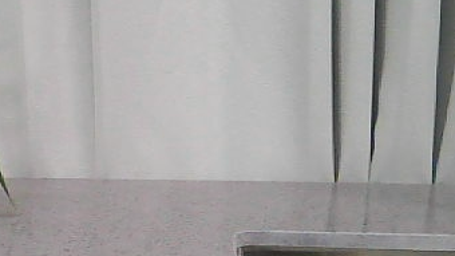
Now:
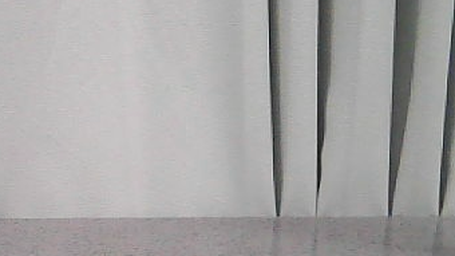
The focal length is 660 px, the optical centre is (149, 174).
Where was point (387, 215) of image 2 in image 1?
[431, 182]
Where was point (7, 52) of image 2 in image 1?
[116, 43]
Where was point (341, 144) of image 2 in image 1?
[392, 121]
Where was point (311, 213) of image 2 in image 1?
[364, 180]
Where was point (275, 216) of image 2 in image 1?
[333, 181]
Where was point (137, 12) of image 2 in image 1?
[222, 10]
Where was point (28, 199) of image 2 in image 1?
[128, 163]
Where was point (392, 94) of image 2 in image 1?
[437, 79]
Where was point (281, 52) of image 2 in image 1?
[342, 44]
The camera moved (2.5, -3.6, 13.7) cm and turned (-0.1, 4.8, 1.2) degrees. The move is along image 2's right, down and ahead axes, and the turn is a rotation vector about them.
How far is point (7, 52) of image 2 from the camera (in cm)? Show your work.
Match in image 1: (116, 43)
Lens distortion: small
With the camera's turn undone = (116, 43) rotated by (0.1, -4.8, -1.2) degrees = (57, 42)
Shift in x = 57 - 7 = 50 px
Pixels from centre = 57 - 149 = -92 px
Depth = (focal length · move right - pixels from centre · move ahead) / shift = (660 · 2.5 - (-92) · 13.7) / 50 = (1650 - (-1260.4)) / 50 = 2910.4 / 50 = 58.2 cm
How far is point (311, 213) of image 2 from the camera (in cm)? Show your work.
Match in image 1: (364, 180)
Lens distortion: small
With the camera's turn undone = (364, 180) rotated by (0.1, -4.8, -1.2) degrees = (304, 175)
Shift in y = 175 - 213 = -38 px
Pixels from centre = 175 - 174 = 1 px
Depth = (focal length · move down - pixels from centre · move ahead) / shift = (660 · (-3.6) - 1 · 13.7) / (-38) = (-2376 - 13.7) / (-38) = -2389.7 / (-38) = 62.9 cm
